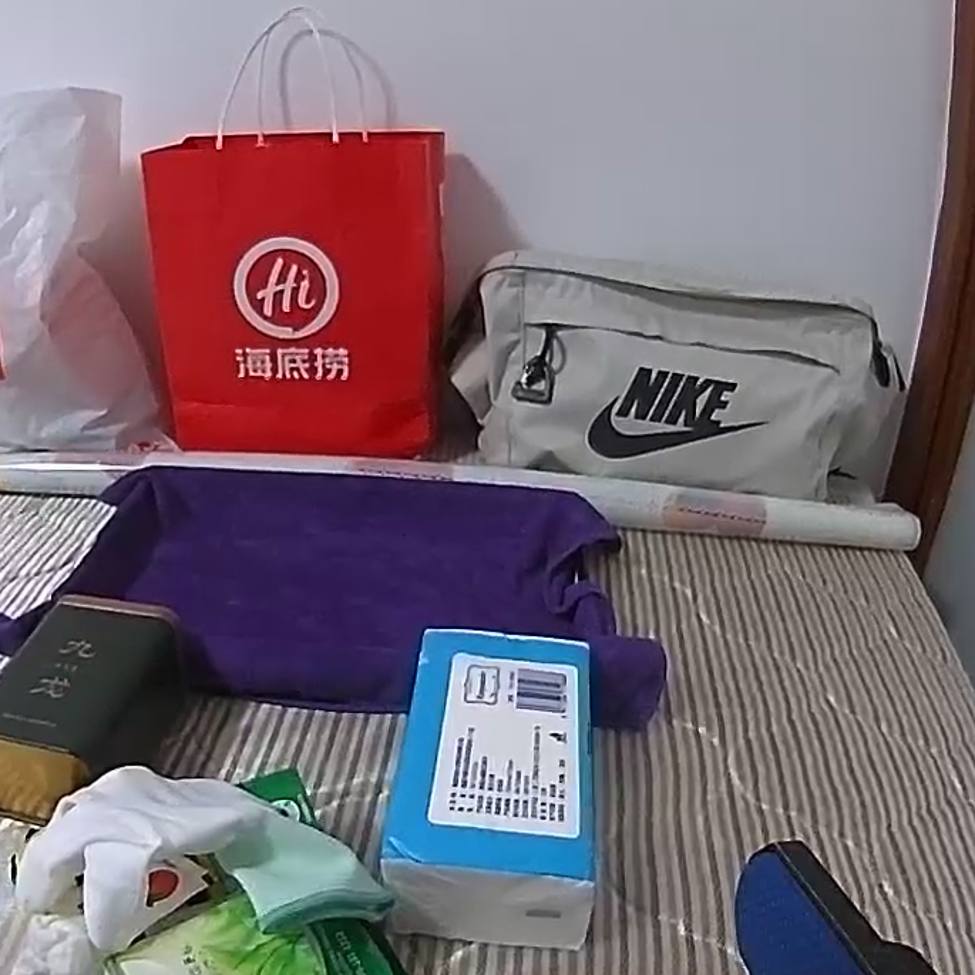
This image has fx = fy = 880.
**If this picture were projected onto a translucent screen, which side would the purple towel at (303, 582) be on for someone watching from behind it: left or right?**
Right

**To move the purple towel at (303, 582) farther from the frame's centre, would a right or left pan of the camera help?**
Right

